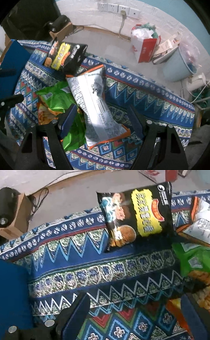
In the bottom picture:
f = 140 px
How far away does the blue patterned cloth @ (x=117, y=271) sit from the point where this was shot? 0.197 m
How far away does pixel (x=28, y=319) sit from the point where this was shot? 0.198 m
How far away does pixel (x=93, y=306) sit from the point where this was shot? 0.186 m
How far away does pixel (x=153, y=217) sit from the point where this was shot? 0.171 m
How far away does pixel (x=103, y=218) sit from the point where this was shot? 0.207 m
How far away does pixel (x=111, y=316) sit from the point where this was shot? 0.181 m
